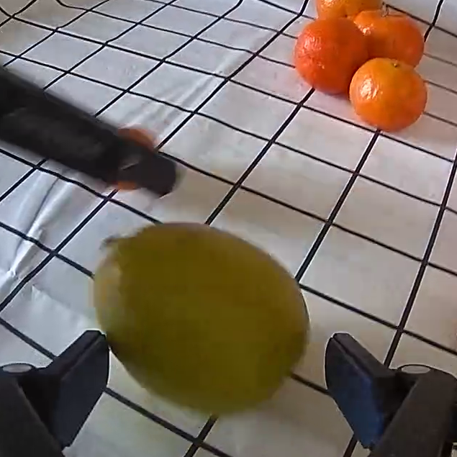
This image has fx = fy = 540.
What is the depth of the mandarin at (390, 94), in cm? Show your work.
Real size ≈ 4.3 cm
Edge pixels: (352, 77), (424, 110)
Size in pixels = √((424 − 352)² + (110 − 77)²) = 79 px
Depth = focal length × real size ÷ size in pixels = 540 × 4.3 ÷ 79 = 29.4 cm
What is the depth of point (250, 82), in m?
0.322
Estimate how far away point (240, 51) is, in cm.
34.9
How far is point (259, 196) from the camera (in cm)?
25.4
